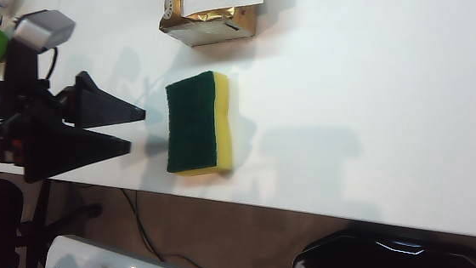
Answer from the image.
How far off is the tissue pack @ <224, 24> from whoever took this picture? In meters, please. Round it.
The camera is 0.39 m from the tissue pack @ <224, 24>.
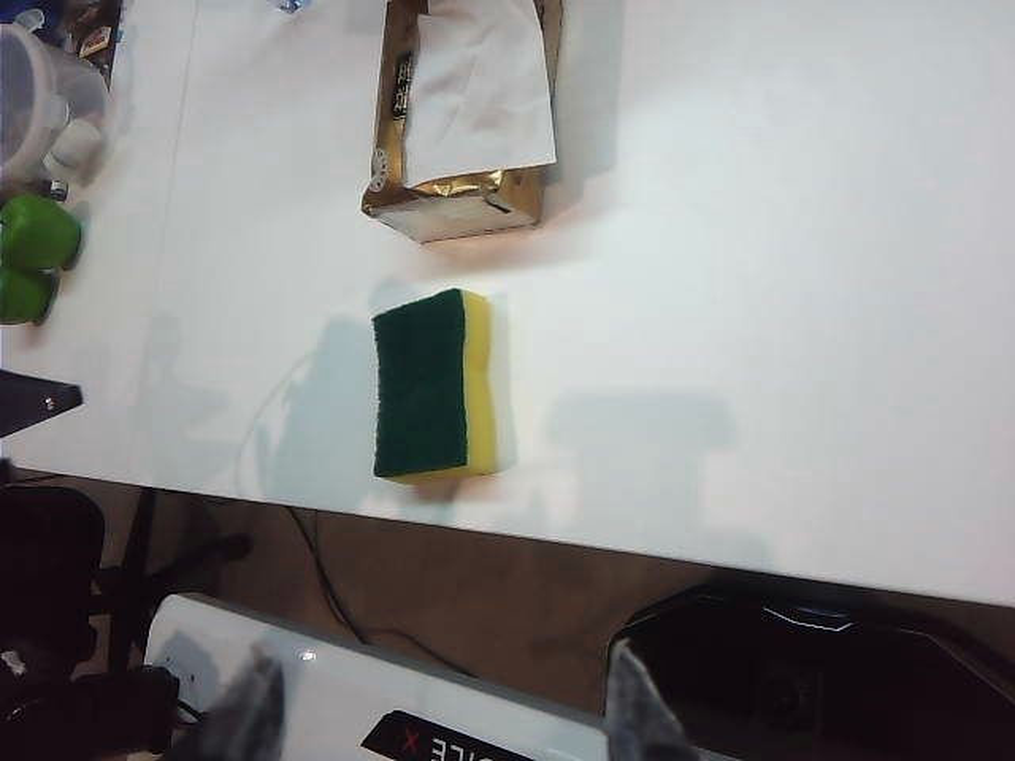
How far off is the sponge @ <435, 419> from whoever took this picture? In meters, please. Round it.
The camera is 0.40 m from the sponge @ <435, 419>.
